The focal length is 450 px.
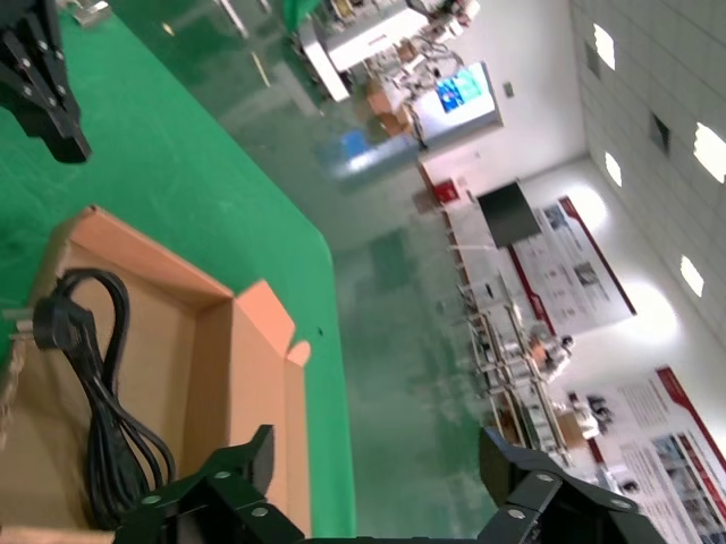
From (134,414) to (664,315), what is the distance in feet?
18.814

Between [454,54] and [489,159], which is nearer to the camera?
[454,54]

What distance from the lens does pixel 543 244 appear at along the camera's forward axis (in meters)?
5.949

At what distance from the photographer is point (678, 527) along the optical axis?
12.323 feet

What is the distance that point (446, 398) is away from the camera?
3.776 meters

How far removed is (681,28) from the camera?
12.796 ft

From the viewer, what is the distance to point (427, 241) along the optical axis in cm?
538.9

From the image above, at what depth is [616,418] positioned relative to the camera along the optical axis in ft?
14.574

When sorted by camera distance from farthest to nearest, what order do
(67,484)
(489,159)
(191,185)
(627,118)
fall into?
(489,159), (627,118), (191,185), (67,484)

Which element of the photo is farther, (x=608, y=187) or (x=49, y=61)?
(x=608, y=187)

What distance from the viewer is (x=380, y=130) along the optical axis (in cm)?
562.2

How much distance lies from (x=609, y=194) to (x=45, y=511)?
684.9cm

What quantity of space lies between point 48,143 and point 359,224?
3.302 metres

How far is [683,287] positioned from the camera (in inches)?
196.26

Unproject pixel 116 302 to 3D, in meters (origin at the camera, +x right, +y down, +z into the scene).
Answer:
(-0.188, 0.021, 0.333)

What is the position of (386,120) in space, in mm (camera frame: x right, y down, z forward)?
(276, -2021, 5847)

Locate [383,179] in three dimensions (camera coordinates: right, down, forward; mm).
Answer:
(202, -1025, 4829)

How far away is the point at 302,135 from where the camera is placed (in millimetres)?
3313

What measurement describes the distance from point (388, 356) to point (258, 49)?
7.822 feet

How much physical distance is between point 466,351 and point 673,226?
8.780ft

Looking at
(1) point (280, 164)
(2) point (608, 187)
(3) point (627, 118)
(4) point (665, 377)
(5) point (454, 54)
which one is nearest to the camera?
(1) point (280, 164)

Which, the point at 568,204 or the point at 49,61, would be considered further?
the point at 568,204

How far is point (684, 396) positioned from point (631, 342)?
2.360 ft
